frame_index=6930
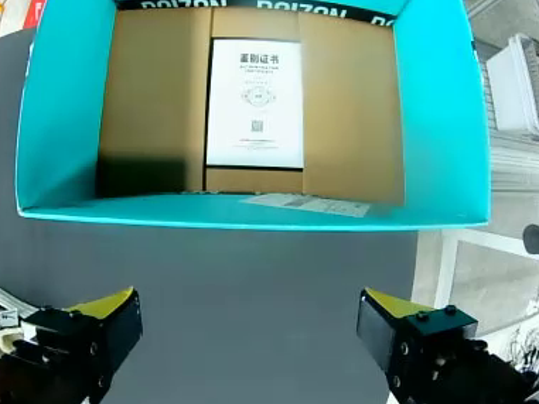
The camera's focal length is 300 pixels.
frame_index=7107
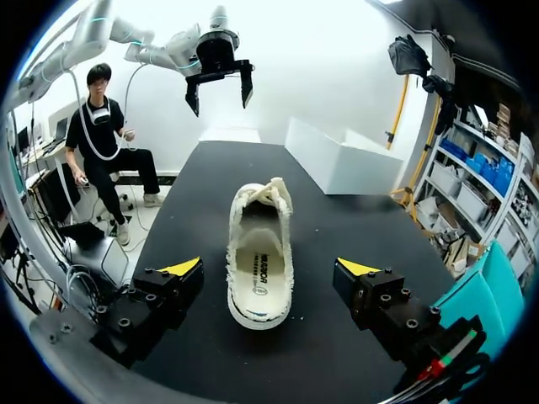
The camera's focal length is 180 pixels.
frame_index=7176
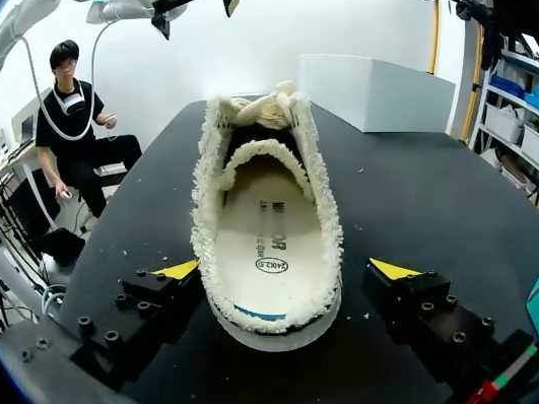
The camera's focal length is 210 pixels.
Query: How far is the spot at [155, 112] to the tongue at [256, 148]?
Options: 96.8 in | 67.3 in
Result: 67.3 in
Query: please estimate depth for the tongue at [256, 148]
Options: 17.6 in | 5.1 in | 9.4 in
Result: 5.1 in
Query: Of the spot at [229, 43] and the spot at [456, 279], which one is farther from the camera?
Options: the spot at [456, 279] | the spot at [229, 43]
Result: the spot at [229, 43]
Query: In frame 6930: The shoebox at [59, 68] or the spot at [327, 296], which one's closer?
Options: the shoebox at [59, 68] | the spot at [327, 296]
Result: the shoebox at [59, 68]
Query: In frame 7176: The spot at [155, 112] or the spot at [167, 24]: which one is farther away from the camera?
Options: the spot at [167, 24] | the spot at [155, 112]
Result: the spot at [155, 112]
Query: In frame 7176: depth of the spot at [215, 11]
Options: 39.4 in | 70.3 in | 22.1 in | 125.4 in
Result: 39.4 in
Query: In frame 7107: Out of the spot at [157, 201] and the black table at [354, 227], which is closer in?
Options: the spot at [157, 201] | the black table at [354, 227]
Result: the black table at [354, 227]
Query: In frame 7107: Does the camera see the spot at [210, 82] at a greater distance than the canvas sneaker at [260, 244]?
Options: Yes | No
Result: Yes
